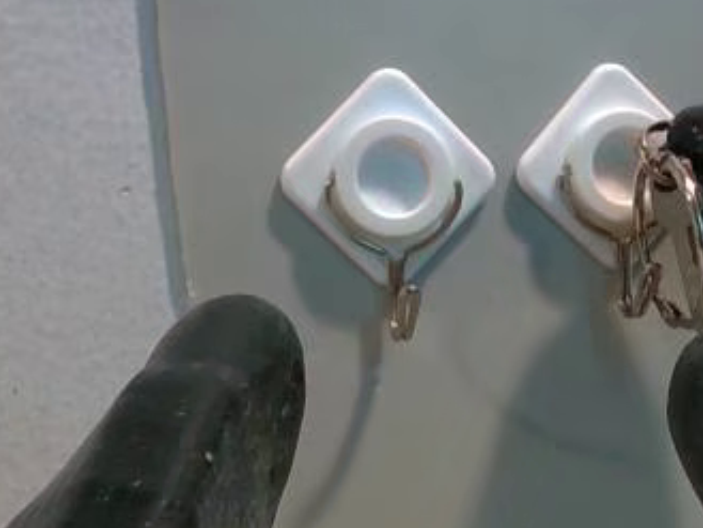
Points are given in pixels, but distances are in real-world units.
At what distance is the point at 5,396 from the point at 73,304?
25mm

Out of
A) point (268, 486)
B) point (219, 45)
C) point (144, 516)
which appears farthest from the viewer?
point (219, 45)

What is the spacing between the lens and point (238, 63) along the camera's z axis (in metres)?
0.195

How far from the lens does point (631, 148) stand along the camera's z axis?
0.195 metres

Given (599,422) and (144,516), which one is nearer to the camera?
(144,516)

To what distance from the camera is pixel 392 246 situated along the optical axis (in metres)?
0.196

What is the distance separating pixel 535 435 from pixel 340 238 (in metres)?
0.068

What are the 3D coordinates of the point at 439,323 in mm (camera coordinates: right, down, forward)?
(21, 14, 205)

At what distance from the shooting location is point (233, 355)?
0.085 m

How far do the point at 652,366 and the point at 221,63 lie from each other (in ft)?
0.410

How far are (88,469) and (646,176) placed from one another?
0.461ft

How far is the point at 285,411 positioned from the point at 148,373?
0.067 feet

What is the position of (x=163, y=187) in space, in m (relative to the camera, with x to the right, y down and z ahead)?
(-0.041, -0.017, 0.198)

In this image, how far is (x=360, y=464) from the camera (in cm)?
20.6

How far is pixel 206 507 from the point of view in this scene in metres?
0.068

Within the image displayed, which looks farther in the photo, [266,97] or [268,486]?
[266,97]

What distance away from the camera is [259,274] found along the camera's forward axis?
20.0 centimetres

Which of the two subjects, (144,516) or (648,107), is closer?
(144,516)

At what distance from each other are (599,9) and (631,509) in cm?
12.3

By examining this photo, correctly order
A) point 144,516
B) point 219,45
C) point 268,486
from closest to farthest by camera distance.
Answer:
1. point 144,516
2. point 268,486
3. point 219,45

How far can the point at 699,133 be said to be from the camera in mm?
159

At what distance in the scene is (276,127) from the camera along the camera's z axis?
197 millimetres

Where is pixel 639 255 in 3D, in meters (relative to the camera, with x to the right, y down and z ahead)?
(0.067, -0.002, 0.198)
